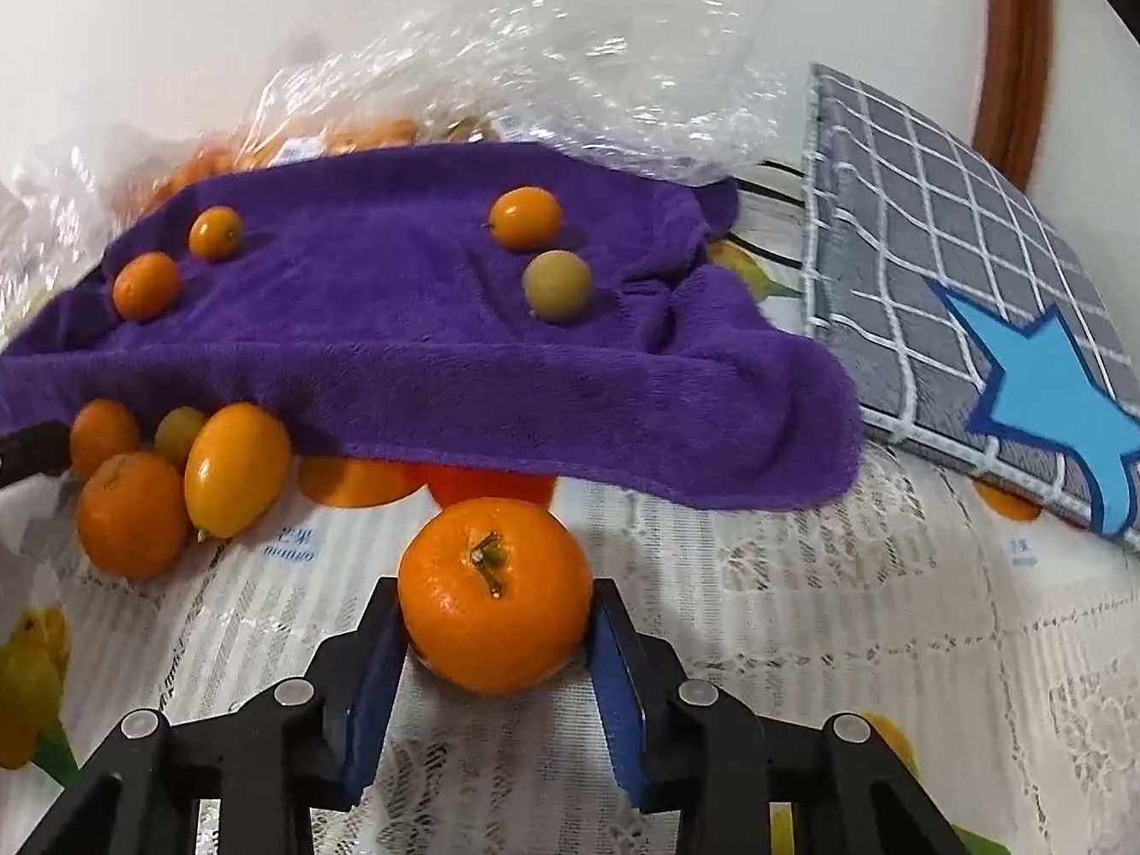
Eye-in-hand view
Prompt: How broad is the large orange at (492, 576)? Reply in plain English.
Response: 3.9 cm or so.

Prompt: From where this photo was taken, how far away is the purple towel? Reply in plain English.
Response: It's about 21.3 cm away.

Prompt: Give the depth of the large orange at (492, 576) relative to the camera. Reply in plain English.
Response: I'd say 10.2 cm.

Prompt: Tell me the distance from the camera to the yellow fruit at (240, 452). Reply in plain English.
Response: Its depth is about 13.8 cm.

